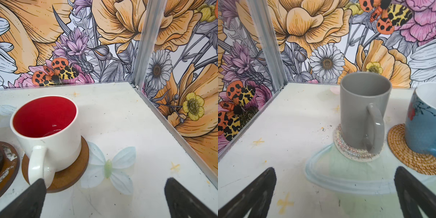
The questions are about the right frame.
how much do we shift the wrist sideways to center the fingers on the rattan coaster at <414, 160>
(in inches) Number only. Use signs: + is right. 5.7
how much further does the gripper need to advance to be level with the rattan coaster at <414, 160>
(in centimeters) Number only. 9.1
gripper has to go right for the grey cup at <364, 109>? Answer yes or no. yes
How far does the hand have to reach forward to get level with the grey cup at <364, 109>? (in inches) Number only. 3.6
